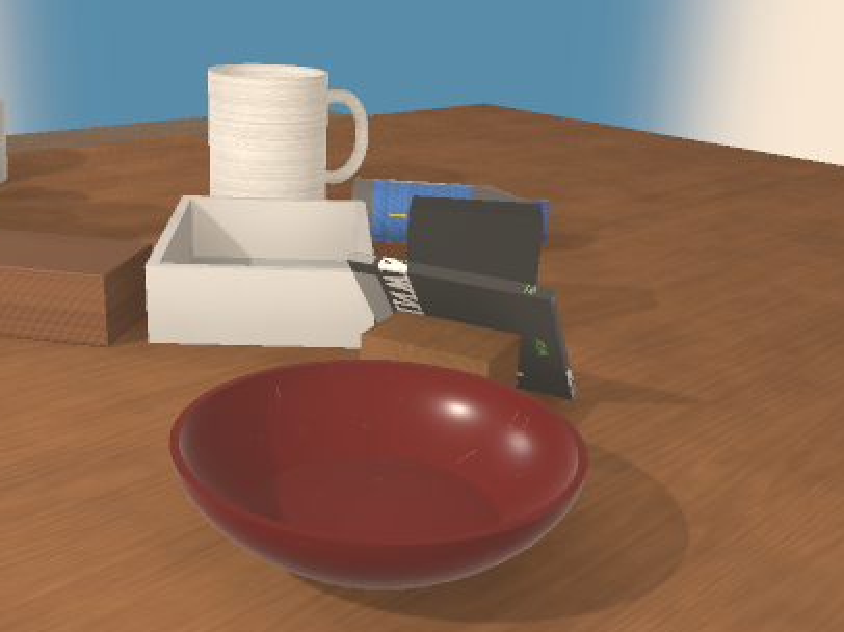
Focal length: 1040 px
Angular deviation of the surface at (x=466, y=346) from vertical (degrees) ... 89 deg
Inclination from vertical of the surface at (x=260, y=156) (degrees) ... 0 deg
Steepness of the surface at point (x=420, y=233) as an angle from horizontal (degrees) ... 90 deg
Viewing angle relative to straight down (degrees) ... 71 deg
